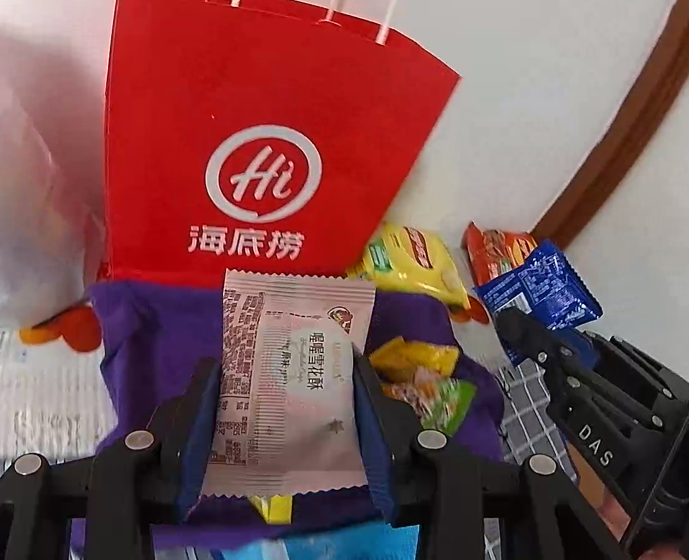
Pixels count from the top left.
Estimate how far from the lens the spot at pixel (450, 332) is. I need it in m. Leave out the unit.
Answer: 0.429
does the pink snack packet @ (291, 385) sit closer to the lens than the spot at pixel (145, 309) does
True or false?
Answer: True.
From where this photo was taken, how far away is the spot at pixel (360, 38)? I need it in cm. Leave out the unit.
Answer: 19.9
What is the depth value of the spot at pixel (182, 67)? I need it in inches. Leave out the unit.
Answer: 7.0
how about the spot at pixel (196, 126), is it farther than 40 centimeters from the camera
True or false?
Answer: False.
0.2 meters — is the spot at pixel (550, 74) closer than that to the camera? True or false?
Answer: False.
